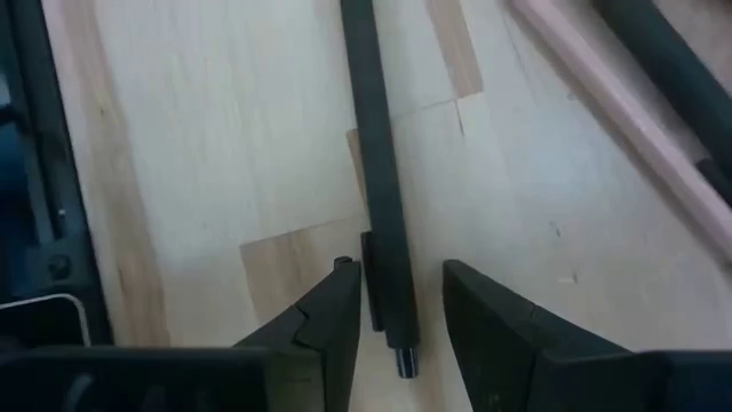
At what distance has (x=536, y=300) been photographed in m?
0.104

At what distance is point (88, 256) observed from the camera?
125 mm

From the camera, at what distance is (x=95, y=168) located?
5.02 inches

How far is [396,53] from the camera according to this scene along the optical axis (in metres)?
0.111

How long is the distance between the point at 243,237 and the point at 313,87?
0.052m

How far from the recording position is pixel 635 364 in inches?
1.56

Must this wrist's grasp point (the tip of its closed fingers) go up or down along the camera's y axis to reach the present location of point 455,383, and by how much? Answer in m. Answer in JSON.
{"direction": "down", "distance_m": 0.032}

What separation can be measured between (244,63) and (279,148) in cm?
3.0

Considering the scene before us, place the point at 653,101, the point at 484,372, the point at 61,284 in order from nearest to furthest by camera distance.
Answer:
1. the point at 484,372
2. the point at 653,101
3. the point at 61,284

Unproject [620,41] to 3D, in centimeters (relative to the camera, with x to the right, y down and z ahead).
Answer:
(6.9, -4.5, 10.0)

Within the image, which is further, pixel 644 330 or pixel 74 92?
pixel 74 92

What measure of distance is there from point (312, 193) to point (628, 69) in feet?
0.312

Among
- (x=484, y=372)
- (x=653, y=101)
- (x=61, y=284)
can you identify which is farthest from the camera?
(x=61, y=284)

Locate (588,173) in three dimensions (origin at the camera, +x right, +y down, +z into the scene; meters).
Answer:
(0.061, -0.010, 0.102)

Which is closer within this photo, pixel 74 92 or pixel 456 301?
pixel 456 301

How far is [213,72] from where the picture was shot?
0.121 metres

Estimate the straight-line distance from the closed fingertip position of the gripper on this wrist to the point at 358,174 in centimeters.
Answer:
3.2

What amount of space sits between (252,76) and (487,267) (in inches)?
3.69

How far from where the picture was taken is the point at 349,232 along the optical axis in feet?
0.370

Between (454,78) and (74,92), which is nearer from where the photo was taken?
(454,78)

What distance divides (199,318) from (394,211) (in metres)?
0.073

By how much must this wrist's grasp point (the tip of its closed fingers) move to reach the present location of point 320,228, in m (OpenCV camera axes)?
(-0.025, -0.012, 0.005)

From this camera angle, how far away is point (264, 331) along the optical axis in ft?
0.207

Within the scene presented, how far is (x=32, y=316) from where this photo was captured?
10.3cm

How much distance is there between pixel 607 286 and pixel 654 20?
0.071 metres

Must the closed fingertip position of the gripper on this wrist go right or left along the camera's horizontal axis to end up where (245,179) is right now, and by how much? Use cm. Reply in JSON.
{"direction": "left", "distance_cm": 4.9}

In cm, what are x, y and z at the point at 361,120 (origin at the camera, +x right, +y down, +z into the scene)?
(-0.1, -2.6, 10.9)
